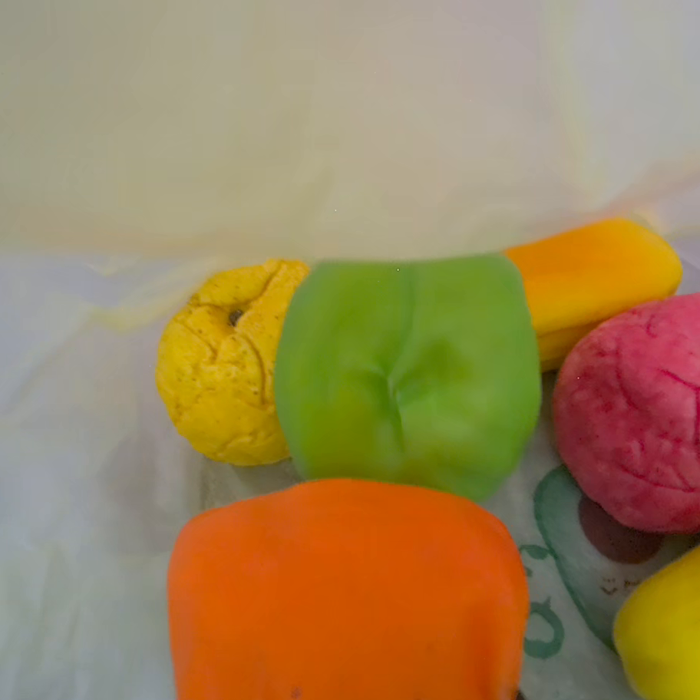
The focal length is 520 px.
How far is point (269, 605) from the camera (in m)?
0.070
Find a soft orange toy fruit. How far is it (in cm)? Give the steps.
Pixel: (351, 591)
Endpoints: (175, 668), (520, 668)
Size in pixels = 520 - 175 = 345 px
Actual size ~ 4.9 cm
Distance from the camera = focal length * actual size / size in pixels = 520 * 4.9 / 345 = 7.4 cm
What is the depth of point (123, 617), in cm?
18.0
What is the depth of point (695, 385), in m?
0.138
